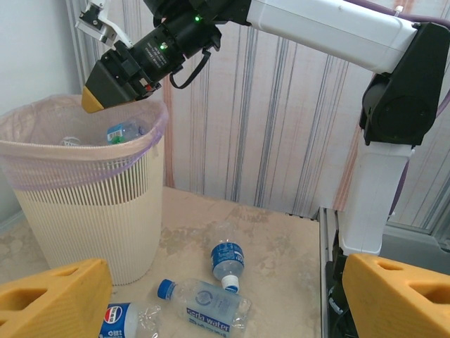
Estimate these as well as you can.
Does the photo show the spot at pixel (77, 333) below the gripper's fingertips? yes
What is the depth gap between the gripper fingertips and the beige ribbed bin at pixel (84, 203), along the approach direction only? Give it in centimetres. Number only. 27.4
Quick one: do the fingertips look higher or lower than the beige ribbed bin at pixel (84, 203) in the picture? lower
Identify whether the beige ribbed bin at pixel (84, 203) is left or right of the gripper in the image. left
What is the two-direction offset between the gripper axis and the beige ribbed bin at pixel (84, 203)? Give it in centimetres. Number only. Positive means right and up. [-21.0, -15.7]
